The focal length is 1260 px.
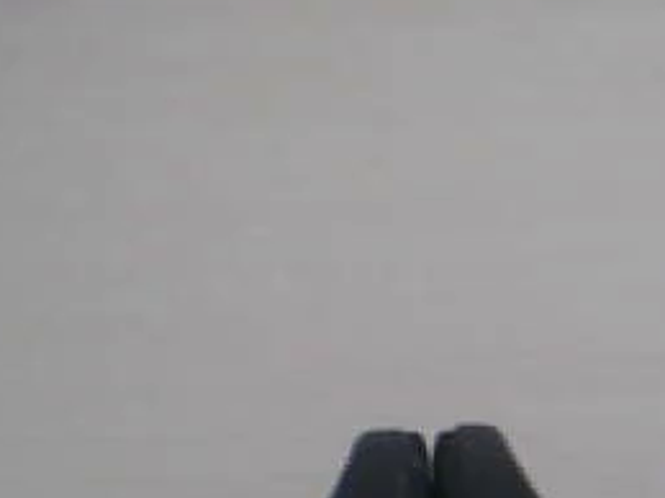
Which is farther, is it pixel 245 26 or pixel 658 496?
pixel 245 26

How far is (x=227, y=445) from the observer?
15.53 inches

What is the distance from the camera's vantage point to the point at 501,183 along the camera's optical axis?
521mm

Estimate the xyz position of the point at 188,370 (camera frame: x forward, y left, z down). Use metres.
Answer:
(0.424, 0.047, 0.040)

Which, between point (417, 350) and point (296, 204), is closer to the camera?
point (417, 350)

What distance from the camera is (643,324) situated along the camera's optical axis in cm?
44.3

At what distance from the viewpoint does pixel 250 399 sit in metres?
0.412

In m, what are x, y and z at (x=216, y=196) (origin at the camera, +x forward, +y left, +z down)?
(0.514, 0.046, -0.021)

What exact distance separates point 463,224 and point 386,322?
2.77 inches

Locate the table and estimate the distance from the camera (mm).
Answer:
[620, 196], 513 mm

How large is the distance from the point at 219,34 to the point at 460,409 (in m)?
0.298

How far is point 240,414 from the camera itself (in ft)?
1.333

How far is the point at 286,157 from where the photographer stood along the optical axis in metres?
0.538

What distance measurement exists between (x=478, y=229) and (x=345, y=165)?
0.234ft

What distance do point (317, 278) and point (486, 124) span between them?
0.141 metres

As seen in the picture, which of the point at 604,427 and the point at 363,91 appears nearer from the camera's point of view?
the point at 604,427

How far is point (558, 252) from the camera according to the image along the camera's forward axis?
0.479 m

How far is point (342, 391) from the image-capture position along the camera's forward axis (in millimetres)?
415
